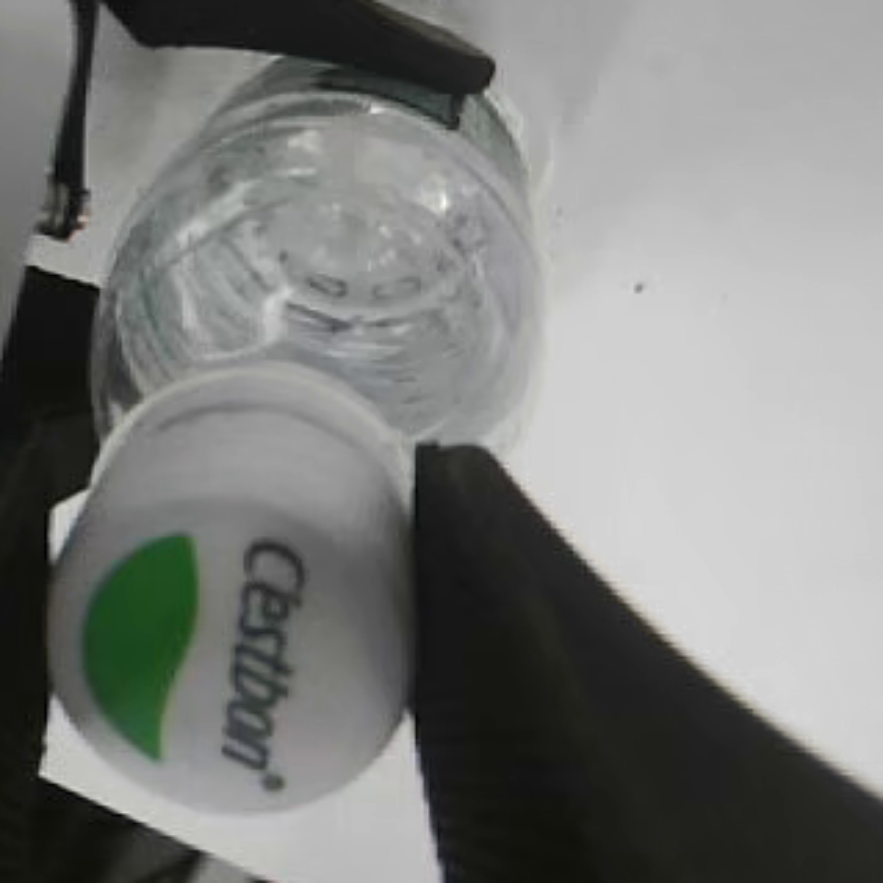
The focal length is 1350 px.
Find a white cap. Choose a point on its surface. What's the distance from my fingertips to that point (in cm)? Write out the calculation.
Where the fingertips would meet: at (237, 549), depth ≈ 12.1 cm
White cap: at (228, 618), depth ≈ 10.6 cm
Forward = object depth - fingertip depth = 10.6 - 12.1 = -1.5 cm
Right of the fingertips ≈ -0.1 cm
Down from the fingertips ≈ 0.2 cm
Distance = √(forward² + right² + down²) = √((-1.5)² + (-0.1)² + 0.2²) = 1.5 cm
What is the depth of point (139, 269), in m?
0.18
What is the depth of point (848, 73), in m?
0.26
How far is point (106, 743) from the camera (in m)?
0.11
